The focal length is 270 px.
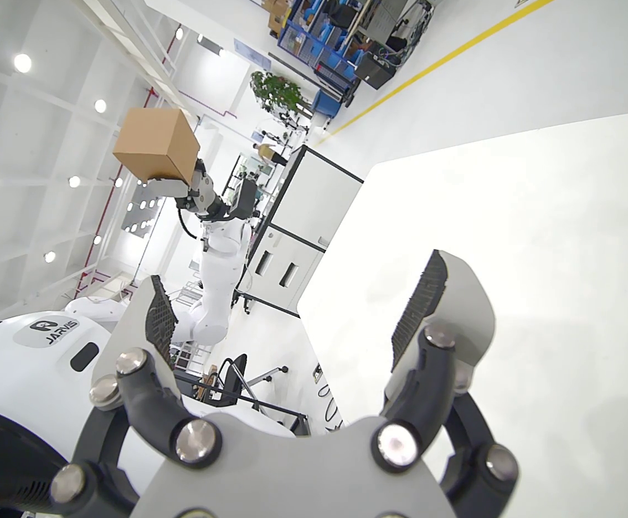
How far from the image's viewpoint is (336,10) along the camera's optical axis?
367.8 centimetres

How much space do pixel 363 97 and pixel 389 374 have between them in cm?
498.3

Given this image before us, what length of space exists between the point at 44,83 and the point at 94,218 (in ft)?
9.00

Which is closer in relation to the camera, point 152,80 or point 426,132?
point 426,132

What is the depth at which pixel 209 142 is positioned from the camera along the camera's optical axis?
597.1 centimetres

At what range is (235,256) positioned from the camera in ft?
2.04

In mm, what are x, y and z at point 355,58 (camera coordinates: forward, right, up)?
(4311, 682, 3339)

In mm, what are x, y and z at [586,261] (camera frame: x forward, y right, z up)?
(273, 293, -3)

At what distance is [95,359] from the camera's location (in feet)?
1.30

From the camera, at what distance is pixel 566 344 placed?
0.26m

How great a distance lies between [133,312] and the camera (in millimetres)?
93

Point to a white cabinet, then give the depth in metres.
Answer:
[302,217], 1.220 metres

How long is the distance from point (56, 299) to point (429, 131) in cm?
683.2

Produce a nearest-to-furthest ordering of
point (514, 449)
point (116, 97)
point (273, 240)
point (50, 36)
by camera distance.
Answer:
point (514, 449) → point (273, 240) → point (50, 36) → point (116, 97)

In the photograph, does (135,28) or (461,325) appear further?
(135,28)

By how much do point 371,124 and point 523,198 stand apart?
3756mm

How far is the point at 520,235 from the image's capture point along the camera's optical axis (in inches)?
14.01

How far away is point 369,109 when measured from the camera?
12.685 feet
